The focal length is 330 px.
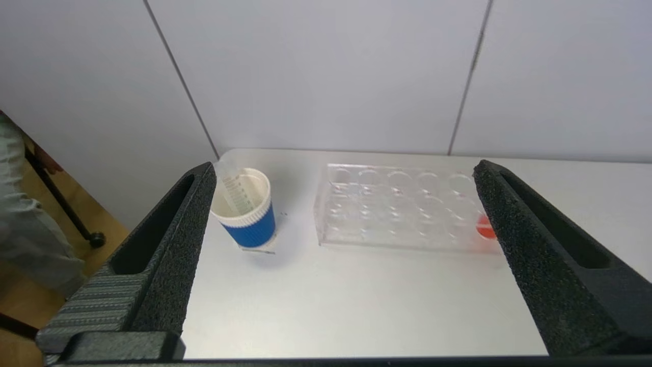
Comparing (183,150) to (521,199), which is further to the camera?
(183,150)

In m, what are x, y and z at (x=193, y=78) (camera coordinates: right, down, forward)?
(-0.196, -0.156, 0.498)

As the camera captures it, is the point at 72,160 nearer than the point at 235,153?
No

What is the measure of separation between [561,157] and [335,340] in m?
0.450

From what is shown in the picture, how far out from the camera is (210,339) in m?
0.388

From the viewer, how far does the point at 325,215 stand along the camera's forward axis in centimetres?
47.7

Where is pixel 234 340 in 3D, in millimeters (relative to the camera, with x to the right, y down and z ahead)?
(-104, 187, 385)

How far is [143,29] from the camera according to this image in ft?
1.455

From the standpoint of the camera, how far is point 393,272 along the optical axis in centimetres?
42.5

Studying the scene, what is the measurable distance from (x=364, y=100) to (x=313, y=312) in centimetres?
29.8

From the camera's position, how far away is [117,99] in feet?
1.844

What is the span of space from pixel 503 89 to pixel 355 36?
0.210 meters

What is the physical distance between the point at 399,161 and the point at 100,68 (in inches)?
19.51

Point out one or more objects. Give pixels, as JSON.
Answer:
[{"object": "empty clear tube", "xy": [235, 190]}]

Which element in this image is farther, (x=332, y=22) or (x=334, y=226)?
(x=334, y=226)

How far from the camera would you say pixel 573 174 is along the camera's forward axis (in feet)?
1.672

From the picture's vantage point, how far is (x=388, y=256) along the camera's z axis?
0.442m

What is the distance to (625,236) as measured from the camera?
0.431 m
